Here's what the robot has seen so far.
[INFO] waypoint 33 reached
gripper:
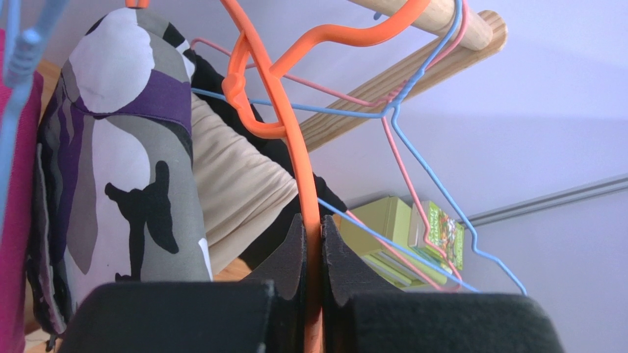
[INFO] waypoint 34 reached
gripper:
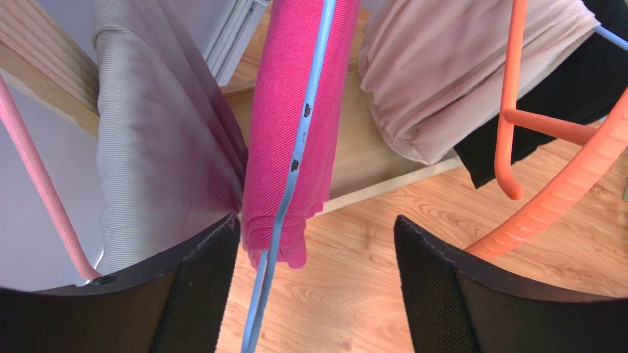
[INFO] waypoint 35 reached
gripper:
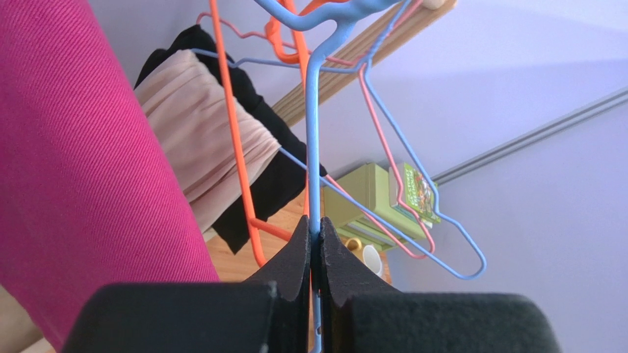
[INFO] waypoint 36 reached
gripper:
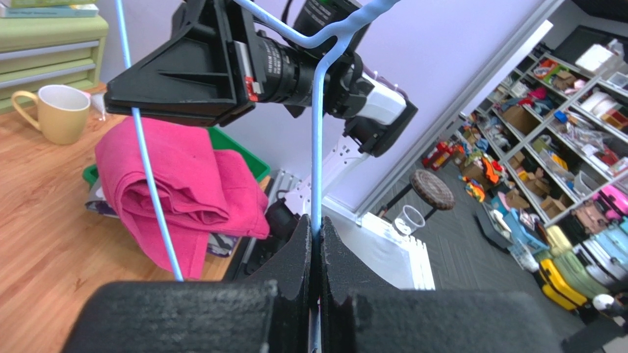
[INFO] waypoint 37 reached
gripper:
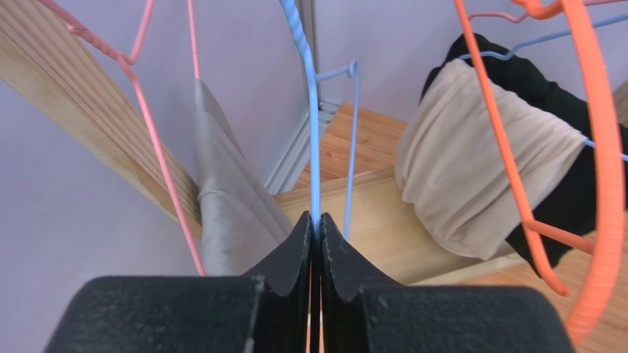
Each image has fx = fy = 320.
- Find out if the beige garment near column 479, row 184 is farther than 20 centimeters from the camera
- yes
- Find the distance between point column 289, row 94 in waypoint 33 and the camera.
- about 59.2 centimeters
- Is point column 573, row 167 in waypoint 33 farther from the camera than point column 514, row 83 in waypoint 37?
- yes
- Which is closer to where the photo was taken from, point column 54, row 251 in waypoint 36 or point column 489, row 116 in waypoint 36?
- point column 54, row 251 in waypoint 36
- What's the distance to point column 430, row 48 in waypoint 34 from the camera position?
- about 32.6 centimeters
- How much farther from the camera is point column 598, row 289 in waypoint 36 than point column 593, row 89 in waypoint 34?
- 278.0 centimeters
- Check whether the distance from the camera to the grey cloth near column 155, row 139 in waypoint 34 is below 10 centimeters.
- no
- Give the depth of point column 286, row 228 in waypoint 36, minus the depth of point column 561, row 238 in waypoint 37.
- 49.9 centimeters
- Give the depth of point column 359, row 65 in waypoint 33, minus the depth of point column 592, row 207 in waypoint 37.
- 23.8 centimeters
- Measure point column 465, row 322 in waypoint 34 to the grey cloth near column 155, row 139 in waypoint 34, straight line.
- about 18.6 centimeters
